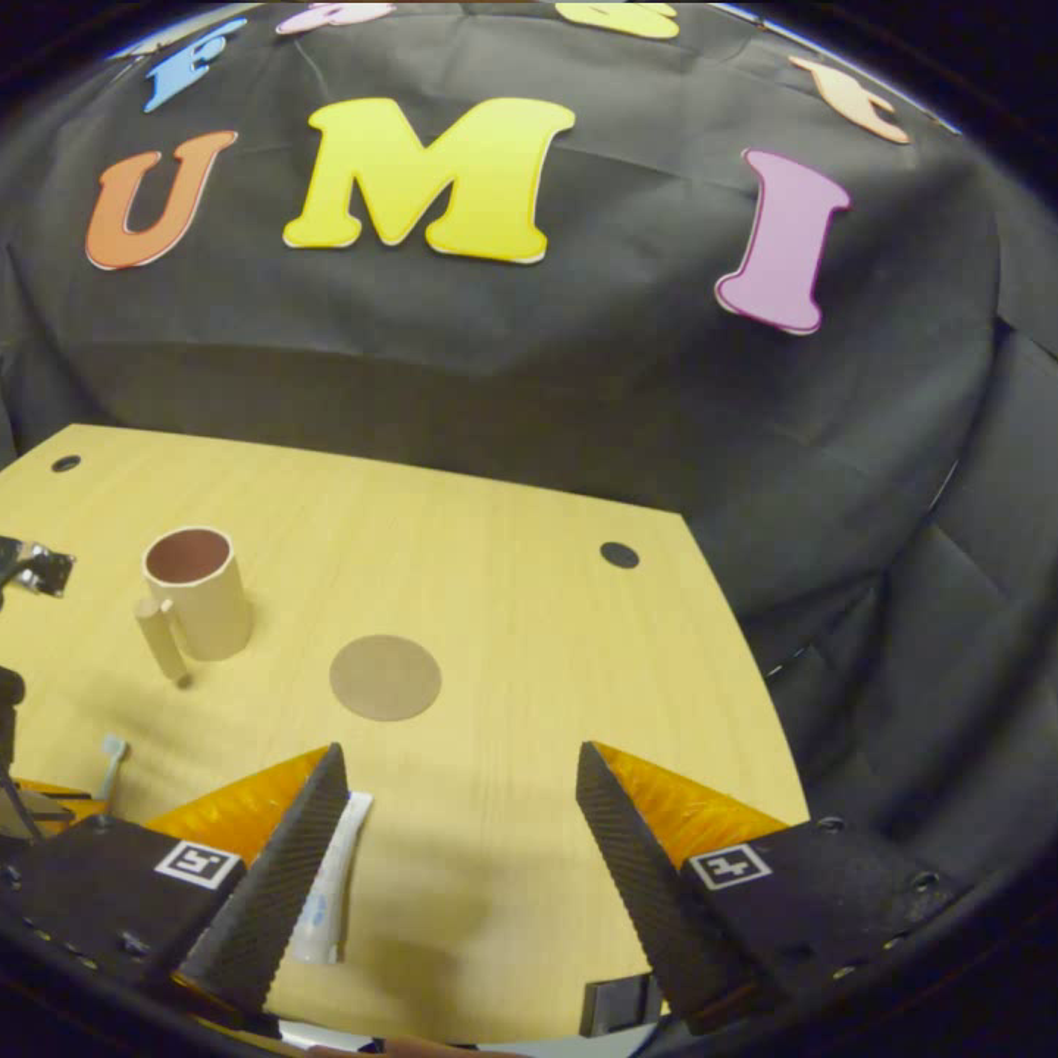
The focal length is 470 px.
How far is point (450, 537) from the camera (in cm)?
55.5
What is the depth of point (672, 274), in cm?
45.7
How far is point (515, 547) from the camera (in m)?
0.558
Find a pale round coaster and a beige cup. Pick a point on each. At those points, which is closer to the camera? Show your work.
Pale round coaster: at (387, 673), depth ≈ 37.0 cm
Beige cup: at (197, 612), depth ≈ 30.3 cm
Comparison: 30.3 < 37.0
Closer: beige cup
